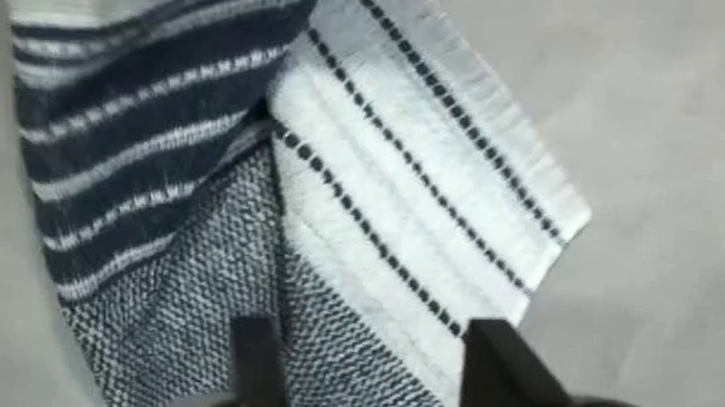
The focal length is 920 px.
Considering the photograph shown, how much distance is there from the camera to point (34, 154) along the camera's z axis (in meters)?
0.294

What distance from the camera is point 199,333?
334mm

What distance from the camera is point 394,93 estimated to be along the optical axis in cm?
36.0

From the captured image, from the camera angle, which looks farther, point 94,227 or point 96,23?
point 94,227

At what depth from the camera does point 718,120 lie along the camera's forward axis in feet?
1.378

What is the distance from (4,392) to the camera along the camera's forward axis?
1.098 ft

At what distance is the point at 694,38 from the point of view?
1.348 feet

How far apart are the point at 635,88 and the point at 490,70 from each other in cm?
7.6

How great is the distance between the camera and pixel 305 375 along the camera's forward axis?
342 millimetres

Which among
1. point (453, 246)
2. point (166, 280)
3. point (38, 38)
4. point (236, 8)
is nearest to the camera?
point (38, 38)

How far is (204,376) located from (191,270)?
41mm

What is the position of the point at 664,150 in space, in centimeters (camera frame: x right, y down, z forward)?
(12.4, -2.1, 41.4)

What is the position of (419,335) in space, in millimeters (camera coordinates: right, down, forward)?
(21, 50, 354)

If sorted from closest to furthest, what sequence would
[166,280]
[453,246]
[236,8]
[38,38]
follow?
[38,38], [236,8], [166,280], [453,246]

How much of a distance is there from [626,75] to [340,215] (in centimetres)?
14.1

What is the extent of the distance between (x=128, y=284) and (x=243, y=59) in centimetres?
8.9

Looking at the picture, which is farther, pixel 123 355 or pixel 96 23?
pixel 123 355

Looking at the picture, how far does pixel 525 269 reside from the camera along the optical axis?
0.399 m

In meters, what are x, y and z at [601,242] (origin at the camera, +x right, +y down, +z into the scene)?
(0.100, 0.018, 0.411)

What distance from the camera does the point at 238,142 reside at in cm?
32.8

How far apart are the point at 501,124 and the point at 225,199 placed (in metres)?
0.119

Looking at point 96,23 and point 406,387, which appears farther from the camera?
point 406,387

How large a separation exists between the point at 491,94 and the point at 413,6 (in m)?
0.057
